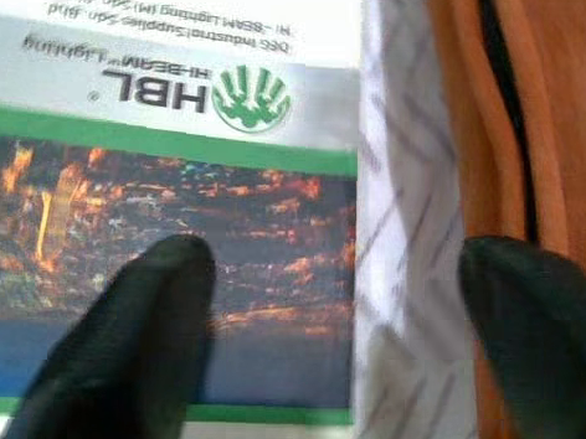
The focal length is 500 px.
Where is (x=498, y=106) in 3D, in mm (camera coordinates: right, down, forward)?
(48, -27, 117)

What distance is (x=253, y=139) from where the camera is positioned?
6.57 inches

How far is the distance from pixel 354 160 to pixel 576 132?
7.8 centimetres

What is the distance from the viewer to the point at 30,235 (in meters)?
0.15

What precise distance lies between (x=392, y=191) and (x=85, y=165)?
99 mm

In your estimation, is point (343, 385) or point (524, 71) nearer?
point (524, 71)

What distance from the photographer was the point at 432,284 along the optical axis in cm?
16.8

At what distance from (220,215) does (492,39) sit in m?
0.09

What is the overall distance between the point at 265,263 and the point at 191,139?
0.05 meters

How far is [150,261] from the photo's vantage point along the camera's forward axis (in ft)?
0.28

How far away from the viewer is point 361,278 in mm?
163

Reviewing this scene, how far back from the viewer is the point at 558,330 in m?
0.07

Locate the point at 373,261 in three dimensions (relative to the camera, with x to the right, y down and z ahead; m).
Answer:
(0.026, 0.014, 0.165)

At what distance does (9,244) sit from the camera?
14.5cm

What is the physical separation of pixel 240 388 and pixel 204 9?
0.415 feet

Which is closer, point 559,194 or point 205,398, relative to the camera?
point 559,194

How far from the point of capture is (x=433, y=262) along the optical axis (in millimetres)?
169

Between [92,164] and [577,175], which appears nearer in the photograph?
[577,175]

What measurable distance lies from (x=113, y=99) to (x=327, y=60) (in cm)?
7.4

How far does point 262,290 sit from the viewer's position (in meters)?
0.16

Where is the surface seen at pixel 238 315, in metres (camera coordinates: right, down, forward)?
(-0.016, 0.029, 0.154)
